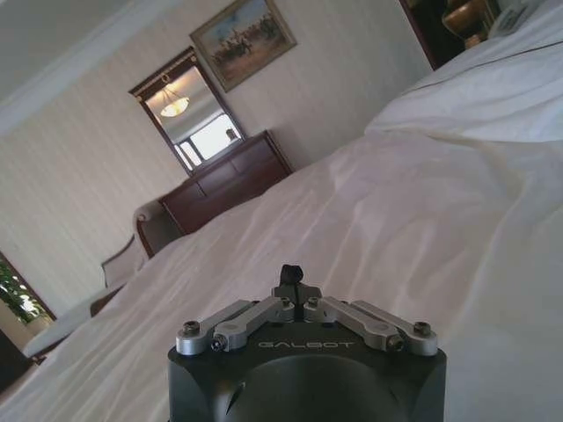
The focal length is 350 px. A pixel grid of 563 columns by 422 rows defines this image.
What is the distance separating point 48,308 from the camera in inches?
155.14

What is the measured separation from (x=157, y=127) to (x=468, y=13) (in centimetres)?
265.5

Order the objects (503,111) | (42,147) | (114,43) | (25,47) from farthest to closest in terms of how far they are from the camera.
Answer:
1. (42,147)
2. (114,43)
3. (25,47)
4. (503,111)

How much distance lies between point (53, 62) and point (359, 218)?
145.57 inches

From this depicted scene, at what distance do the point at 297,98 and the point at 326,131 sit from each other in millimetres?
420

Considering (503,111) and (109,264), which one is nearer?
(503,111)

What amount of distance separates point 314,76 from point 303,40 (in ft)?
1.064

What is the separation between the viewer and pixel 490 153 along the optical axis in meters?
0.515

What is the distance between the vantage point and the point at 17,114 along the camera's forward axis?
3.352 metres

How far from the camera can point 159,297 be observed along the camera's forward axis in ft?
2.643

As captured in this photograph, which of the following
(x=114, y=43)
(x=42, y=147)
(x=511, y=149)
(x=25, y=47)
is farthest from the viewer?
(x=42, y=147)

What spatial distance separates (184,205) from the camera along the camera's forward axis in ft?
10.087

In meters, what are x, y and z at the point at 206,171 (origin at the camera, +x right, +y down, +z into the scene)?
(-0.618, -0.367, 2.993)

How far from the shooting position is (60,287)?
3.869m

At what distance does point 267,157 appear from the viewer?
293.1 cm

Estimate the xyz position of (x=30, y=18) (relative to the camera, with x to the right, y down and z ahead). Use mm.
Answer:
(-1831, -1450, 2535)

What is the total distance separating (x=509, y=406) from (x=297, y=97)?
3313mm

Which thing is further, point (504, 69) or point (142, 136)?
point (142, 136)

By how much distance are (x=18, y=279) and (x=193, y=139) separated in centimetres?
262.5

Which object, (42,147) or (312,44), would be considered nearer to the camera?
(312,44)

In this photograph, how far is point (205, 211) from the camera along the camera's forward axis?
3074 millimetres

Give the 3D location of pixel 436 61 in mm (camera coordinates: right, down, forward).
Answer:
(1405, -1352, 3013)

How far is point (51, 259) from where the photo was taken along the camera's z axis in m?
3.788
